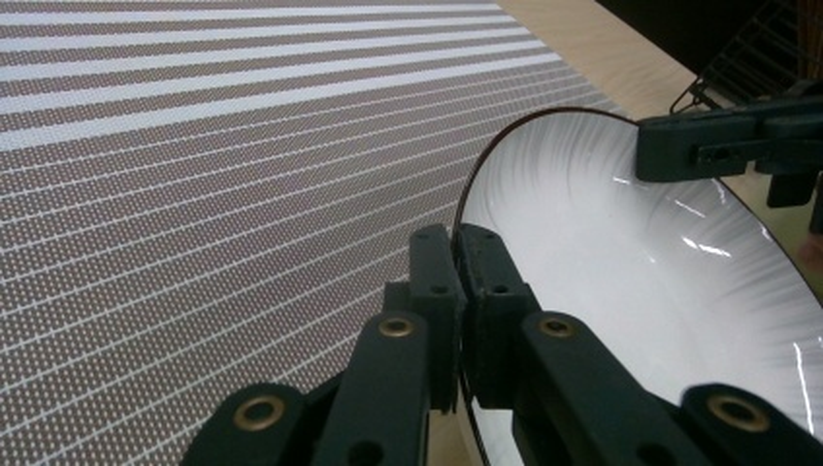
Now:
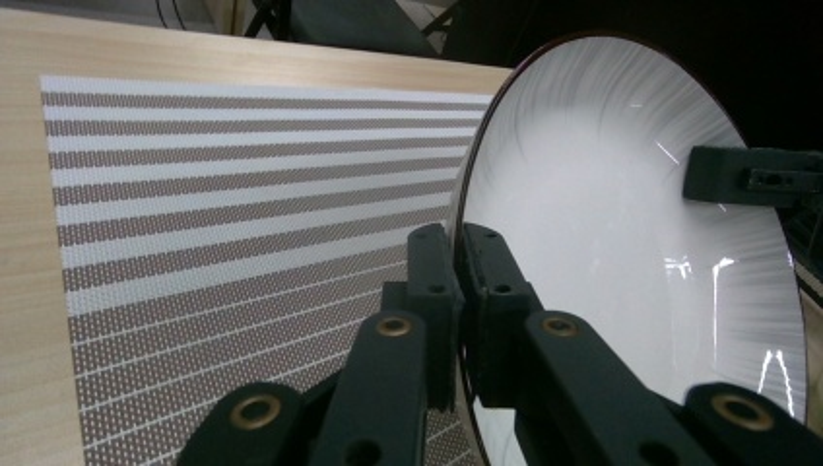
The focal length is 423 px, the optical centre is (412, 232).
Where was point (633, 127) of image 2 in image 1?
out of view
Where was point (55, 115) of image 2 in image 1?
out of view
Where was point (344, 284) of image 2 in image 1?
[216, 139]
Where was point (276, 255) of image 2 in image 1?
[136, 116]
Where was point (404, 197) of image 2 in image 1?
[290, 65]
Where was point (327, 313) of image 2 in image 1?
[194, 164]
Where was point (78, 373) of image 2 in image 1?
out of view
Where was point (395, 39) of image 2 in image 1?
out of view
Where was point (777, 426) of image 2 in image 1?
on the gripper
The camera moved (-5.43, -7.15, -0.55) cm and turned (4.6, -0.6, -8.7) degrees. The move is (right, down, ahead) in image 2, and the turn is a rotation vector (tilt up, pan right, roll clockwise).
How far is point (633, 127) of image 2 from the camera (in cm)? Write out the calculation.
Match in image 1: out of view, so can't triangulate
Depth by eye ≈ 18.2 cm
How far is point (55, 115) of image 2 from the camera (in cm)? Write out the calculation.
Match in image 1: out of view, so can't triangulate
Depth by eye ≈ 21.5 cm
